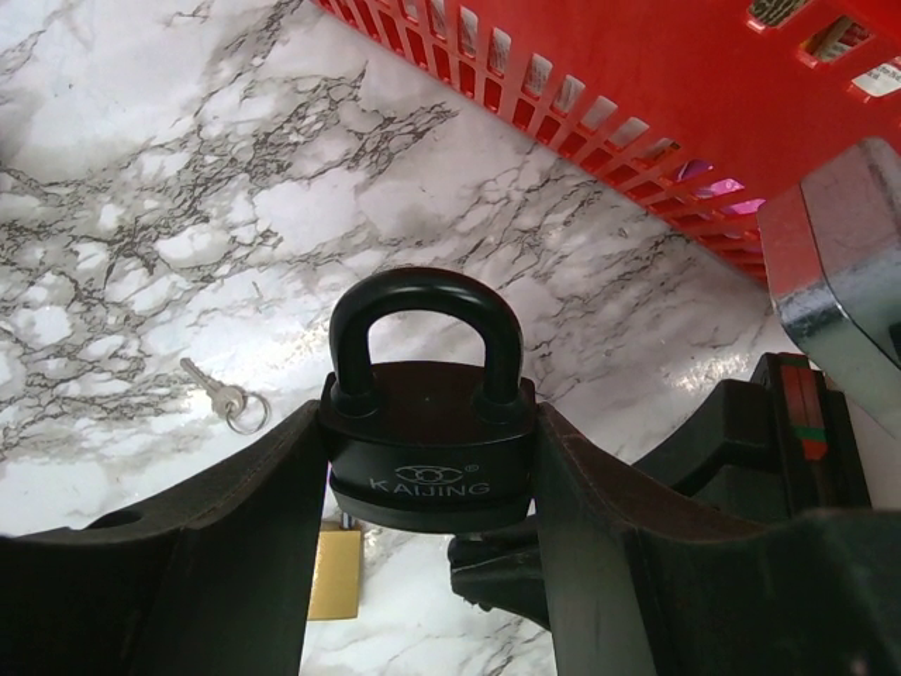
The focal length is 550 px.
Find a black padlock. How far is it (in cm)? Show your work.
Position in the image: (427, 437)
Opposite edges: (323, 393), (535, 407)
Size in the image = √((535 - 323)² + (407 - 393)²) = 212 px
Physical size ≈ 5.3 cm
Depth = focal length · physical size / size in the image = 550 · 5.3 / 212 = 13.8 cm
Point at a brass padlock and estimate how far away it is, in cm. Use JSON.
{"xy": [339, 552], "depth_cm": 30.3}
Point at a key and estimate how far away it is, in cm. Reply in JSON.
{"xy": [227, 397], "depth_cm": 31.0}
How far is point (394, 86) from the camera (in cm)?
31.1
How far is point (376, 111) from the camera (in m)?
0.311
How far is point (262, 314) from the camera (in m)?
0.311
